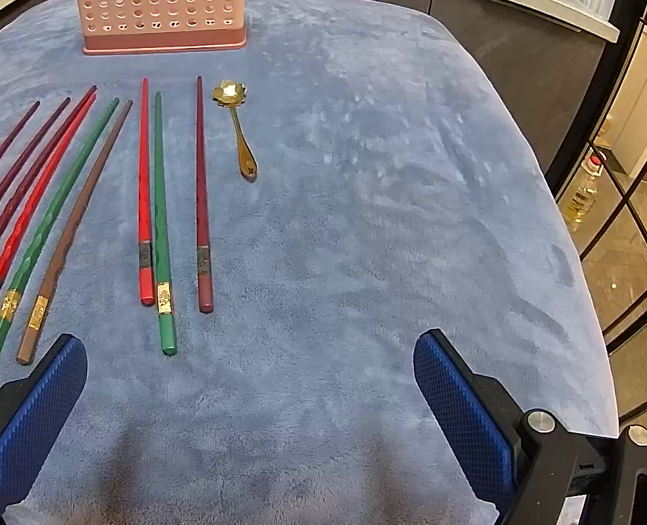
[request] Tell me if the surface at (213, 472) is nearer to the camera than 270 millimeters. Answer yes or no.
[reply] Yes.
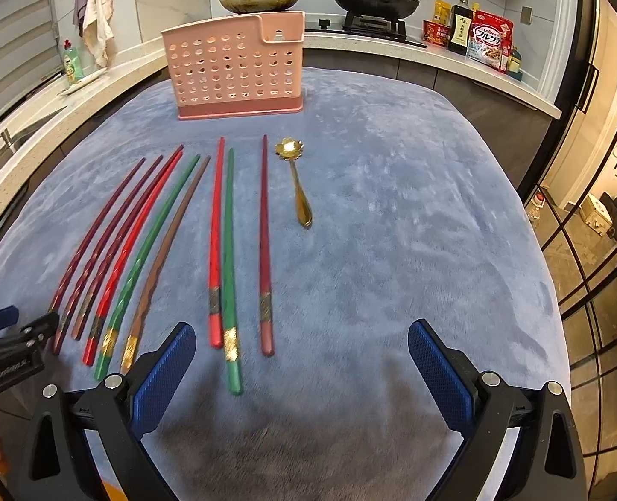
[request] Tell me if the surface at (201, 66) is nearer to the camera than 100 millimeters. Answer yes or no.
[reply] No.
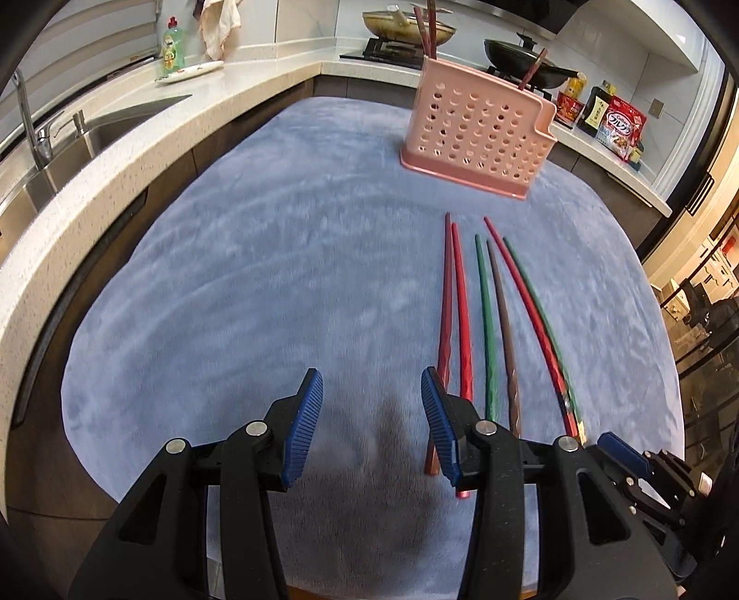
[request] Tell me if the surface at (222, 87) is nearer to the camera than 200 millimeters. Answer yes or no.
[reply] No.
